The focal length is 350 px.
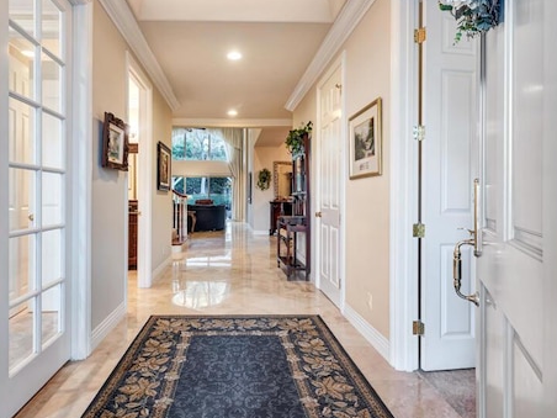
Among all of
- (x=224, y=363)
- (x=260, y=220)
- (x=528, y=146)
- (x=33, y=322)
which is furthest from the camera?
(x=260, y=220)

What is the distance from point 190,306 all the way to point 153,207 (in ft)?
4.98

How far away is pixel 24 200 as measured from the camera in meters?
1.75

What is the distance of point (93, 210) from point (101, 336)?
0.96 m

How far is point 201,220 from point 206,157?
11.3ft

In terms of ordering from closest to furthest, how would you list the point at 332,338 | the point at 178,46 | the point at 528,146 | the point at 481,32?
the point at 528,146 < the point at 481,32 < the point at 332,338 < the point at 178,46

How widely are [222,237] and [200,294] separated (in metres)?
5.93

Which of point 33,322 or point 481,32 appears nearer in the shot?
point 481,32

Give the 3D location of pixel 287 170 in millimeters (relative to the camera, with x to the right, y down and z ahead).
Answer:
(204, -1125, 10341)

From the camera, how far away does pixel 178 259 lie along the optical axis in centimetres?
608

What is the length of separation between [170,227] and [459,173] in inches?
175

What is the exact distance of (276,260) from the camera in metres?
6.20

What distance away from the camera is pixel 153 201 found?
4.35 meters

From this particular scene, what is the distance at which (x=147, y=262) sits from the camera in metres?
4.16

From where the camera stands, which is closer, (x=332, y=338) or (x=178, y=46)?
(x=332, y=338)

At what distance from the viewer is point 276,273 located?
5.19m

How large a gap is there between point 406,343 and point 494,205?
167cm

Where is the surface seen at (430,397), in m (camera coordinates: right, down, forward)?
(0.81, 1.02, 2.08)

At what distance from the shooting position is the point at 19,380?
1.63 meters

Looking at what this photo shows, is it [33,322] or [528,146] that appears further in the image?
[33,322]

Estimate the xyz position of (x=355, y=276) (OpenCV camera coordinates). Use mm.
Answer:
(622, 564, 3091)

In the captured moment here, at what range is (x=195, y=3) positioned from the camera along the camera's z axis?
293 centimetres

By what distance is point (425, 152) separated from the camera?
7.70ft
